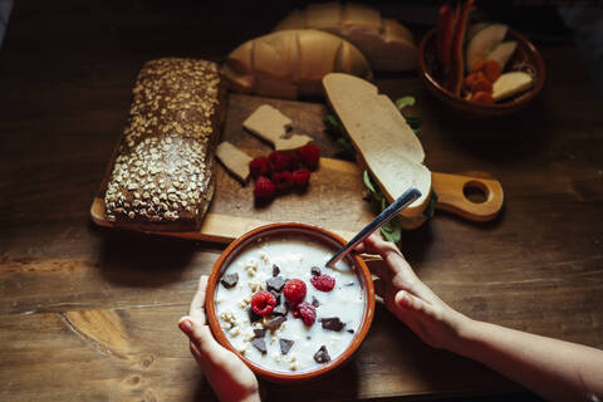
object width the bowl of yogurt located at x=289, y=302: 149 mm
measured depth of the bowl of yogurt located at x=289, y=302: 581 mm
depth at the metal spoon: 557 mm
